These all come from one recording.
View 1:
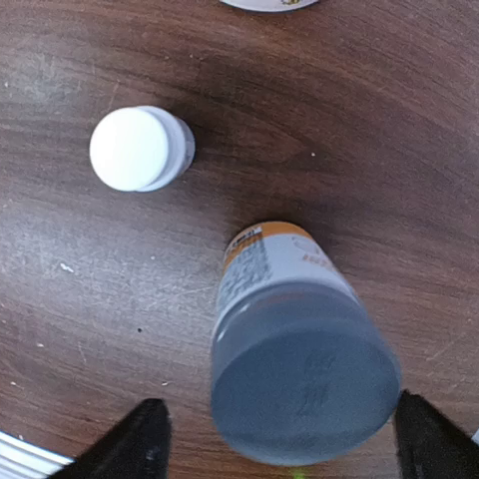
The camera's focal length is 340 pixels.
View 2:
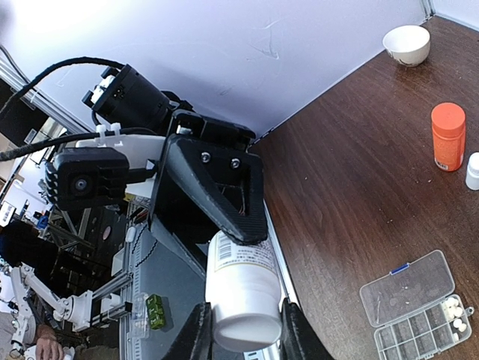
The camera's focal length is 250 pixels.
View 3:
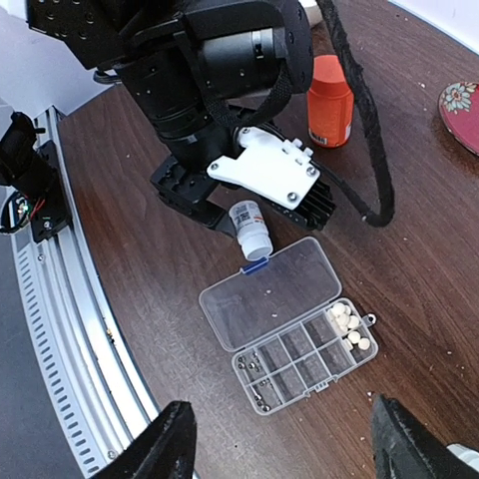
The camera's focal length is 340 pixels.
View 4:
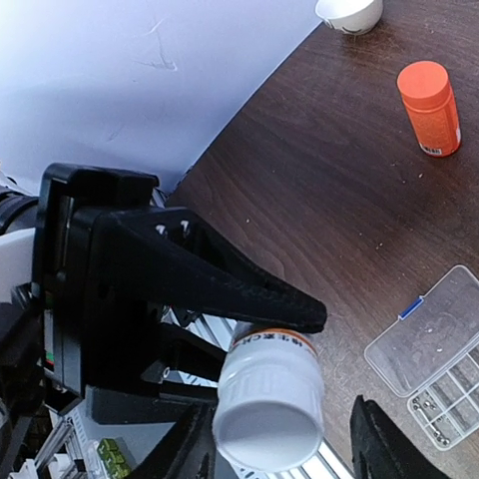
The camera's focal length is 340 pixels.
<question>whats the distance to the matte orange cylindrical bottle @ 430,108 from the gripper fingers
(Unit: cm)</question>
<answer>29.8 cm</answer>
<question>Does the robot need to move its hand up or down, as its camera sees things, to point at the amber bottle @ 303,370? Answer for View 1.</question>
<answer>up</answer>
